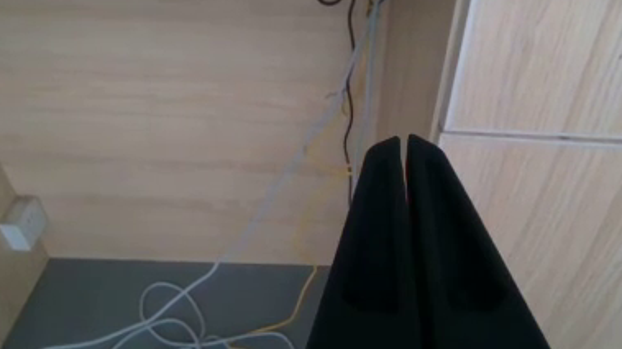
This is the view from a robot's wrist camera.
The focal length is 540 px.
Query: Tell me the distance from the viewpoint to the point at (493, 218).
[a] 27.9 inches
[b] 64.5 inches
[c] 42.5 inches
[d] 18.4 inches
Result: d
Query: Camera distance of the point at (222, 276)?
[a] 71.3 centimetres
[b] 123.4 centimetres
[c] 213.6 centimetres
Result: b
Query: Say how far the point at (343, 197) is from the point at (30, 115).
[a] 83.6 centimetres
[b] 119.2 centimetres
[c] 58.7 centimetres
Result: c
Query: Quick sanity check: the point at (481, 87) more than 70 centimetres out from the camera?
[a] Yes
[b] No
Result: b
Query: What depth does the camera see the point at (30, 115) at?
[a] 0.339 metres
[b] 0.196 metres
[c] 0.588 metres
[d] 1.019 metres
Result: d
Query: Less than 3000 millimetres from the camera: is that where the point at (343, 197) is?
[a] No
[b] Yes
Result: b
